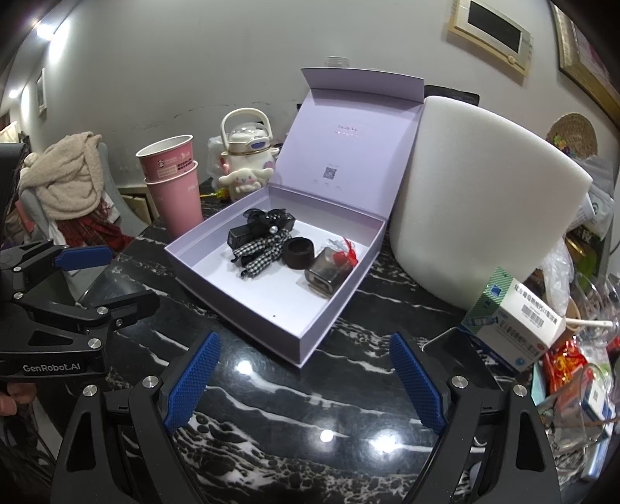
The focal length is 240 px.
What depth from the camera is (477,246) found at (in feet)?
0.744

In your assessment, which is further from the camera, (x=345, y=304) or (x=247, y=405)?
(x=345, y=304)

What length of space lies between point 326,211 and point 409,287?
17.4cm

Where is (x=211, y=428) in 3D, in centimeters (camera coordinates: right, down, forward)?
(-9.0, 15.5, 17.6)

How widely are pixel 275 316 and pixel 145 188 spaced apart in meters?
0.963

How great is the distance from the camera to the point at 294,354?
0.720 ft

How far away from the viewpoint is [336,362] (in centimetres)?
23.5

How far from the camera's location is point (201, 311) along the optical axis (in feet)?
0.916

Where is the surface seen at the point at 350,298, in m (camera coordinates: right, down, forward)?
(0.057, 0.043, 0.299)

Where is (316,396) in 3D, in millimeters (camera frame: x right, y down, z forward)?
(10, 128, 207)

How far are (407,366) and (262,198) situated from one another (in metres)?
0.385

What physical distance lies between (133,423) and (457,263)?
0.326 metres

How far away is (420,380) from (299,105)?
23.26 inches

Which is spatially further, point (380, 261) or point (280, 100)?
point (280, 100)

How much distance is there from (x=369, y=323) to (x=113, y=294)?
38.2cm

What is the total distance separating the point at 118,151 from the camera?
2.470 feet

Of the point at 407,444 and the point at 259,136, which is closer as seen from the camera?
the point at 407,444

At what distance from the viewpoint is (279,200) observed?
1.375 ft

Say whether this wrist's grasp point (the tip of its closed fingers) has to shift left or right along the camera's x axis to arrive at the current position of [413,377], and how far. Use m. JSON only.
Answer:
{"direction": "right", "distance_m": 0.044}

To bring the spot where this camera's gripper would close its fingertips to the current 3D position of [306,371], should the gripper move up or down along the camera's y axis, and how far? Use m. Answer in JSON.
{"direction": "down", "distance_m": 0.073}

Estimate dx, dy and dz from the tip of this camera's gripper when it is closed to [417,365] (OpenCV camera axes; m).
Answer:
(0.044, 0.005, -0.046)

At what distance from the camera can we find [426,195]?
0.277m

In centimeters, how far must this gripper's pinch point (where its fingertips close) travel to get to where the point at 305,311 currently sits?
15.3

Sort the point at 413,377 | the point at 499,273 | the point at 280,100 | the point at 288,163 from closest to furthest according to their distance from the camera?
the point at 413,377, the point at 499,273, the point at 288,163, the point at 280,100

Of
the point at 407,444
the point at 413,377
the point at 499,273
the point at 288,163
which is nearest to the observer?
the point at 413,377

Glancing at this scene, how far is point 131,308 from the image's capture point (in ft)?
0.373

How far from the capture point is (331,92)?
1.199 ft
